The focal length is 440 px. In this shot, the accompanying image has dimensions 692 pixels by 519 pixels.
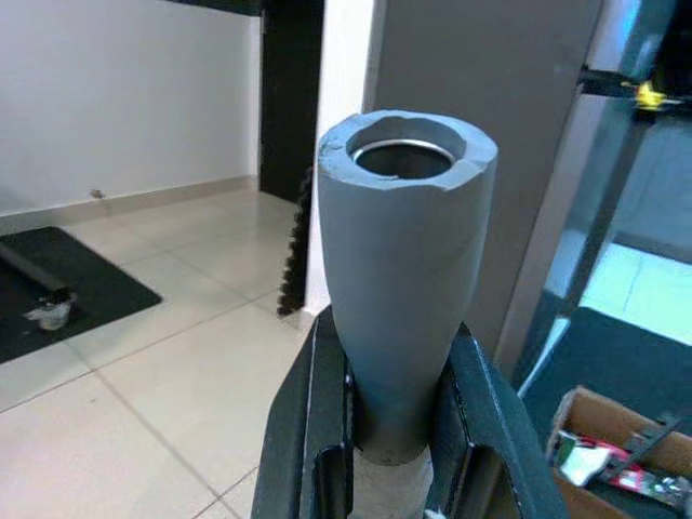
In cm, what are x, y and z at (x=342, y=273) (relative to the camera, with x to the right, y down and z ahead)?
(0.0, 0.3, 6.3)

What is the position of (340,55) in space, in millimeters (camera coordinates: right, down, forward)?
(-13, -505, 1128)

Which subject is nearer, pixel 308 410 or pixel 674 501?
pixel 308 410

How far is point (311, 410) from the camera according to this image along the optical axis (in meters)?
0.07

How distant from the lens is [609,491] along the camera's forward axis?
2.960ft

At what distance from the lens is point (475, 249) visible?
6.3 centimetres

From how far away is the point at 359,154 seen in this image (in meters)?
0.07

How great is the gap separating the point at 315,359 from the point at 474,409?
27 millimetres

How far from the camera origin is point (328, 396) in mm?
70

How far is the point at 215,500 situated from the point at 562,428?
31.88 inches

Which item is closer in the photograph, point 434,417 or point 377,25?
point 434,417

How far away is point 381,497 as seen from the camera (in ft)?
0.32

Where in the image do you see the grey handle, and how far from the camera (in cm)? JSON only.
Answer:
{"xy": [401, 270], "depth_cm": 6.0}

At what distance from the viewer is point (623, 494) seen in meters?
0.90

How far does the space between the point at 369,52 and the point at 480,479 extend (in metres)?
1.14

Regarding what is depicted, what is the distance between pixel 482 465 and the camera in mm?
66

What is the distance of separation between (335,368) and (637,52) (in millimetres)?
1142

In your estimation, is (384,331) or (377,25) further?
(377,25)
